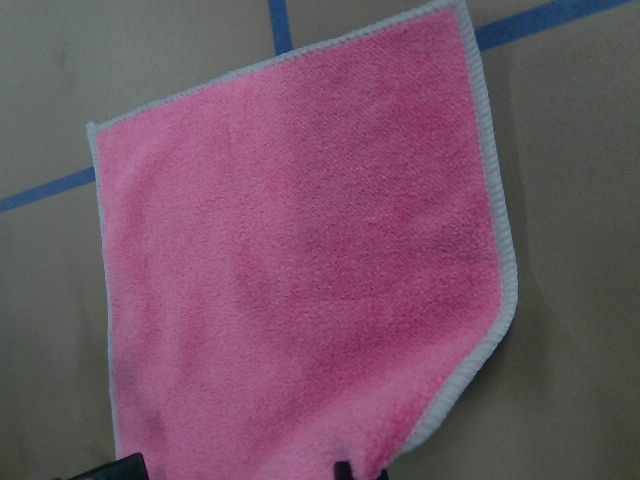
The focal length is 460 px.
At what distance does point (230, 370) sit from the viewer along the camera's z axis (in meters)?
0.247

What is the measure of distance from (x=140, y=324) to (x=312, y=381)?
12.1 cm

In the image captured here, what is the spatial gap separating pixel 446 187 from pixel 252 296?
11.3 cm

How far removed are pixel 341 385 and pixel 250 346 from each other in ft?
0.180

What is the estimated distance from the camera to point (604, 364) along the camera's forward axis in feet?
0.561

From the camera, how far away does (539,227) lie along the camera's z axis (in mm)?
182

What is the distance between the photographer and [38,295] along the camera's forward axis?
0.335m

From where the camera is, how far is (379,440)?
6.48 inches

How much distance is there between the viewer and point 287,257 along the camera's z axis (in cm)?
23.2

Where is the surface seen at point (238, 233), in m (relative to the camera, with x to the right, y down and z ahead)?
(-0.044, -0.003, 0.247)

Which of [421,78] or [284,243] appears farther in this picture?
[284,243]

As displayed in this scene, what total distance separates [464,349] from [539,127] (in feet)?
0.307

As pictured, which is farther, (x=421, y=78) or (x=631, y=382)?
(x=421, y=78)

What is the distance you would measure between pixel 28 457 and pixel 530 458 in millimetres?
348

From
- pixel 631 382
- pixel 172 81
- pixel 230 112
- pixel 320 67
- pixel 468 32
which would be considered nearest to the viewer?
pixel 631 382

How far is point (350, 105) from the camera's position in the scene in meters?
0.218

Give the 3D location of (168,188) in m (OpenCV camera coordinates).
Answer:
(-0.089, -0.029, 0.271)

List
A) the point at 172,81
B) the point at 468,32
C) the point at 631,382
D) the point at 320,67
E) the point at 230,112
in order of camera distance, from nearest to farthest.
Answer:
the point at 631,382 → the point at 468,32 → the point at 320,67 → the point at 230,112 → the point at 172,81

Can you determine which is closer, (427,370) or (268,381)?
(427,370)

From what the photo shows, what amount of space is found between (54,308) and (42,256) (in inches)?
1.55

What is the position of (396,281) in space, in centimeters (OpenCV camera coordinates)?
(3.4, 1.9, 20.3)

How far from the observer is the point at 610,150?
17.1 centimetres

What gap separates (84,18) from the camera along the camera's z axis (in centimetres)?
31.4
